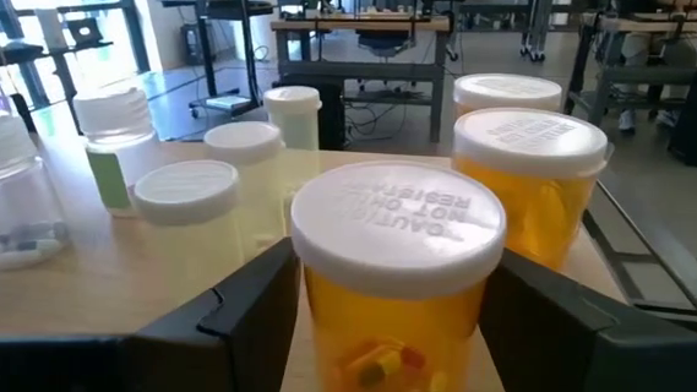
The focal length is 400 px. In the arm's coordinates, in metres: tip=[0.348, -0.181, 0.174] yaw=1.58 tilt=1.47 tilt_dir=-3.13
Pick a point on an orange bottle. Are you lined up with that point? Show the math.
Orange bottle: pixel (395, 288)
Where the gripper would land if lowered straight down: (389, 252)
Error right in the image ≈ -0.002 m
Error up in the image ≈ -0.033 m
Image right, in the arm's axes = (cos(yaw), sin(yaw)) = (cos(1.58), sin(1.58)) = (-0.009, 1.000)
Image up, in the arm's axes = (-sin(yaw), cos(yaw)) = (-1.000, -0.009)
Move = error right × image right + error up × image up = -0.002 × (-0.009, 1.000) + (-0.033) × (-1.000, -0.009) = (0.033, -0.002) m
New position = tip + move = (0.348, -0.181) + (0.033, -0.002) = (0.381, -0.183) m
Distance to move = √(0.033² + (-0.002)²) = 0.033 m
Lined up (within 0.02 m)? 0.033 ≥ 0.02, so no
